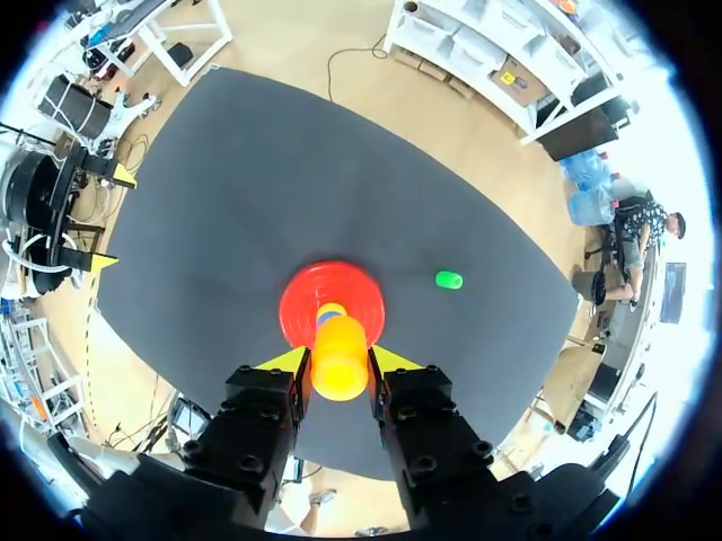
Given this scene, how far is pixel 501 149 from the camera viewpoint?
1123 mm

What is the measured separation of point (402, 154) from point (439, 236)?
16.0cm

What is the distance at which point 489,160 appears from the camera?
1.130 meters

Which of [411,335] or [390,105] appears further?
[390,105]

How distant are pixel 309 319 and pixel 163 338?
0.334 meters

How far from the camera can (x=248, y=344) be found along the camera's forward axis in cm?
38.3

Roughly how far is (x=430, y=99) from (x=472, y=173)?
50.6 centimetres

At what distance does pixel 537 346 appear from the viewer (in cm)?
42.6

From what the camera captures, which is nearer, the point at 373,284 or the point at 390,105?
the point at 373,284

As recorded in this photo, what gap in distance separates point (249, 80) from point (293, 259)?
0.398 metres

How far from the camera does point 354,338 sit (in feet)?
0.403

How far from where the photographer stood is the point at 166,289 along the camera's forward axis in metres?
0.369

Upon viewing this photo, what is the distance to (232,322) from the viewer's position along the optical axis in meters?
0.380

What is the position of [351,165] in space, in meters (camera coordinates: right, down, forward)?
(0.007, -0.167, 0.384)

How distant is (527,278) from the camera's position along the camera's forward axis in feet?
1.362

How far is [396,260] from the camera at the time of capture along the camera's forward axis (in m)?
0.394

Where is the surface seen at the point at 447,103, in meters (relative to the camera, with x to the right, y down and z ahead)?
(0.602, -0.962, 1.104)

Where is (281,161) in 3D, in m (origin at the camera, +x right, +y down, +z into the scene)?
(-0.113, -0.175, 0.376)

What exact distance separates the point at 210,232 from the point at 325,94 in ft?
3.881

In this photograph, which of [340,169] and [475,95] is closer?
[340,169]

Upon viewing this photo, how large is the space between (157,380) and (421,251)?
73.42 inches
